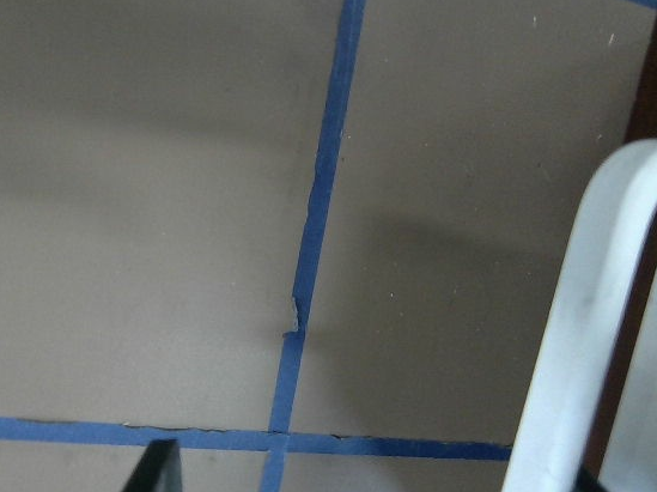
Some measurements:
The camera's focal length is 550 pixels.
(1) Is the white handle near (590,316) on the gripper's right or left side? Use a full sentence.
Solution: Compared with the jaws, the white handle near (590,316) is off to the right.
